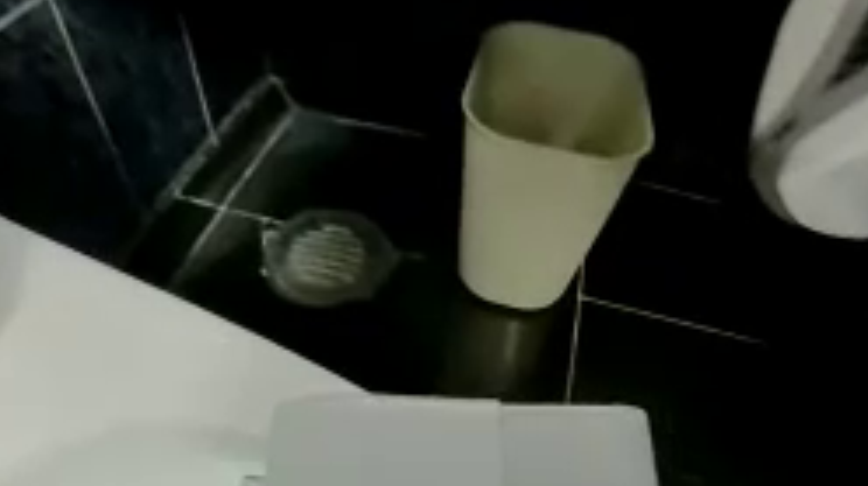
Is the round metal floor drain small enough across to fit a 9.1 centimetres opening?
No

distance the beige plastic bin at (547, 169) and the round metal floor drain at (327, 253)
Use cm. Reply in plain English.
About 40.8 centimetres, straight-line.

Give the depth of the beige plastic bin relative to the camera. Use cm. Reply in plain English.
Approximately 51.3 centimetres.

